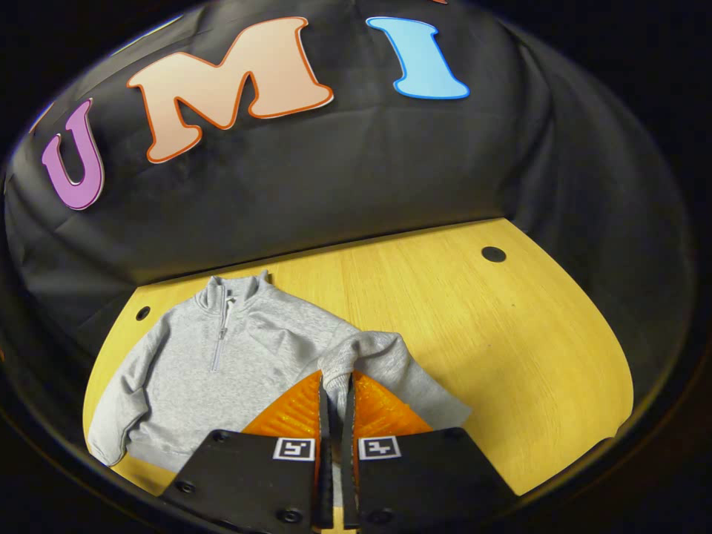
Question: The grey zip-neck sweatshirt at column 212, row 371 to the yellow wooden table at column 494, row 326, how far?
Answer: About 45.4 centimetres.

Question: How far away does point column 485, row 156 sit from the point where this was shot?
Answer: About 43.1 centimetres.

Question: Depth order question: does point column 322, row 159 come after the grey zip-neck sweatshirt at column 212, row 371 going away from the camera? Return a boolean.
Answer: True

Question: camera to the yellow wooden table at column 494, row 326 distance pls
Answer: About 31.9 centimetres.

Question: Between point column 480, row 340 and point column 325, row 405, what's the distance?
Answer: About 29.7 centimetres.

